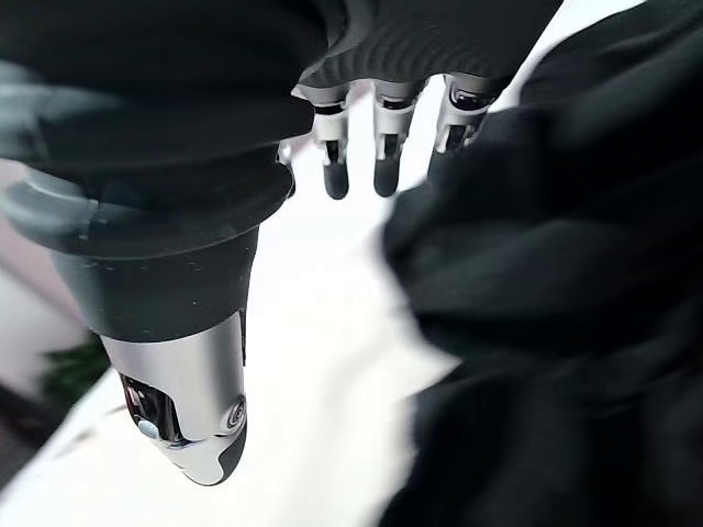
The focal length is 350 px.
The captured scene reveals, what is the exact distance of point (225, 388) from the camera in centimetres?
7.9

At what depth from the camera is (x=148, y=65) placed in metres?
0.04

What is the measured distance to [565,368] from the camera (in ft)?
0.49

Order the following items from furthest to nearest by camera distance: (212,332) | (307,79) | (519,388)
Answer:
(519,388) → (307,79) → (212,332)

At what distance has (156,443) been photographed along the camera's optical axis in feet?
0.26

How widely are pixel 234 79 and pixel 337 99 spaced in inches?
3.77

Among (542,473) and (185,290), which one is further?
(542,473)

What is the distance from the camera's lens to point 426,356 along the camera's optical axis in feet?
0.71

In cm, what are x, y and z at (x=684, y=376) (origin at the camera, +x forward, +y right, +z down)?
(13.1, 13.3, 3.6)

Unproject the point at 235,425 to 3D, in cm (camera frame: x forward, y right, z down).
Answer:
(8.6, -2.5, 3.6)

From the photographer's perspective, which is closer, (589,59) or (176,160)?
(176,160)

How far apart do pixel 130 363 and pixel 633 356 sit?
0.18m

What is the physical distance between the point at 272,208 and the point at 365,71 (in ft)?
0.17

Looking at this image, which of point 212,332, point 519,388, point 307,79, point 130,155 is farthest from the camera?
point 519,388

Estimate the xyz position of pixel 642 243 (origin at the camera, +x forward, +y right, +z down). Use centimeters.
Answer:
(14.5, 12.8, -1.5)

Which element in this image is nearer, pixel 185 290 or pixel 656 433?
pixel 185 290

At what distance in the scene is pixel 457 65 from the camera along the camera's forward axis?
0.09 metres

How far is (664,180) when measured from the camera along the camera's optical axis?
14.6 centimetres

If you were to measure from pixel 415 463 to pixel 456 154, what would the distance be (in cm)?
14.2

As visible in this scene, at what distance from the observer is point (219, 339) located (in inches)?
2.84

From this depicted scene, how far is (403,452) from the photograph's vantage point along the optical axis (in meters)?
0.20

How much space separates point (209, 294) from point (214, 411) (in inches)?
1.23

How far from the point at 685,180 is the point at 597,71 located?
7.9 cm
